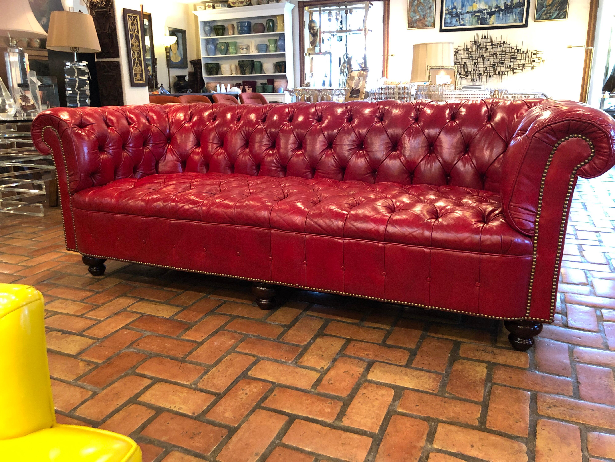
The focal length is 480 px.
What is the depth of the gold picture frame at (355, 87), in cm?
377.3
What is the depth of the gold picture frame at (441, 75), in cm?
434.8
